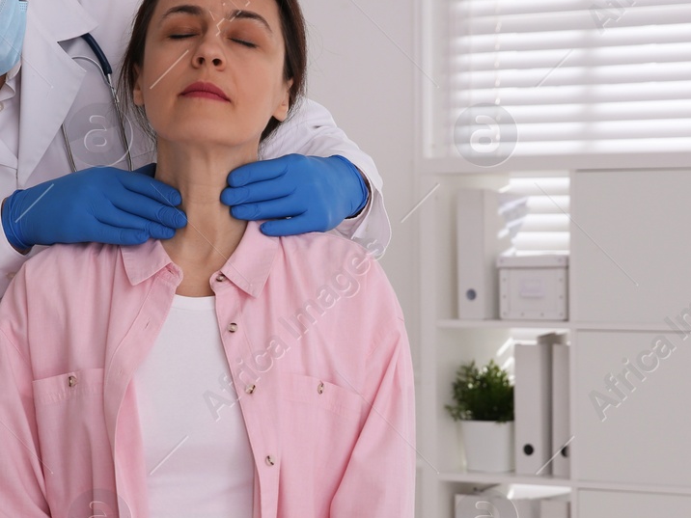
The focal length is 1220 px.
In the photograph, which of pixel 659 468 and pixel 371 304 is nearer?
pixel 371 304

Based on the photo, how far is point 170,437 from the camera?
54.8 inches

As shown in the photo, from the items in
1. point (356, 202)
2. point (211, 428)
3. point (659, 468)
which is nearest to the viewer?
point (211, 428)

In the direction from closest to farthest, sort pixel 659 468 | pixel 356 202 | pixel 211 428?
pixel 211 428, pixel 356 202, pixel 659 468

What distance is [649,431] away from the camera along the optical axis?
107 inches

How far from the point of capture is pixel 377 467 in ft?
4.67

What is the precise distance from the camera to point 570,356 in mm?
2790

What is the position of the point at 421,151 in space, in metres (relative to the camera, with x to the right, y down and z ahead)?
(0.21, -0.29, 3.41)

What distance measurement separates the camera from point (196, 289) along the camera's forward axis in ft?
4.89

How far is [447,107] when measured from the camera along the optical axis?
137 inches

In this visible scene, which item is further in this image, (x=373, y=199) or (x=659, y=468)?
(x=659, y=468)

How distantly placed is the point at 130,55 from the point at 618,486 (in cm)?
162

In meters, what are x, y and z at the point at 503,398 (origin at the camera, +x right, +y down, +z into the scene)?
(0.38, 0.34, 2.97)

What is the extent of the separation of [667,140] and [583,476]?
1.02 meters

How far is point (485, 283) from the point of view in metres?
2.92

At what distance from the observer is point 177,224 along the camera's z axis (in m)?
1.49

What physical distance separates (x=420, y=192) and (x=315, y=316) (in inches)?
61.6

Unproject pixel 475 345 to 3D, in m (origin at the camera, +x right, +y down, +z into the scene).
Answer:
(0.33, 0.22, 3.10)

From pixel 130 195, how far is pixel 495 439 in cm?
164

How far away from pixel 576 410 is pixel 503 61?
112 centimetres

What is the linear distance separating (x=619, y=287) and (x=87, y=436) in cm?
161

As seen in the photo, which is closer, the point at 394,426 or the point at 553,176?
the point at 394,426

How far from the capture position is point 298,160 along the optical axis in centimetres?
157
